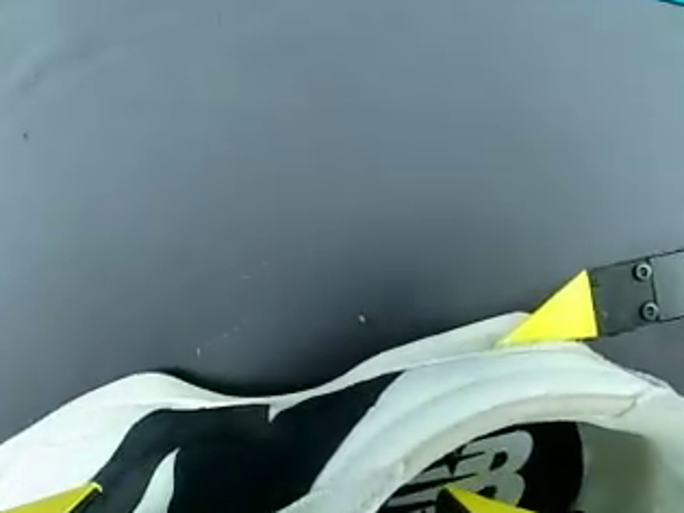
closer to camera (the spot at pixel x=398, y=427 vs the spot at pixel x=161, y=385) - the spot at pixel x=398, y=427
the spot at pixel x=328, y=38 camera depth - 20.2 cm
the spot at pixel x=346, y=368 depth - 17.7 cm
